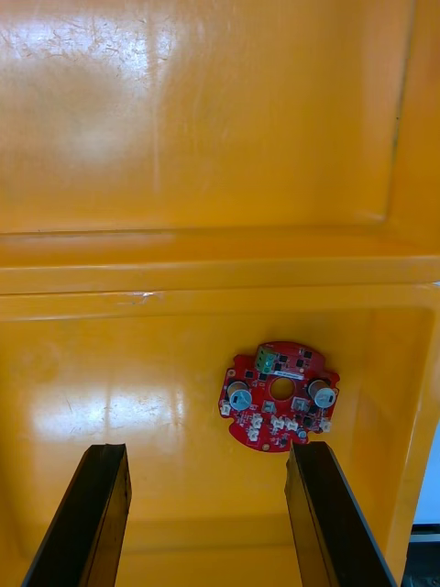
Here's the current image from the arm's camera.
How wide is the red circuit board @ (278, 396), so I know how far to open the claw?
About 0.088 m.
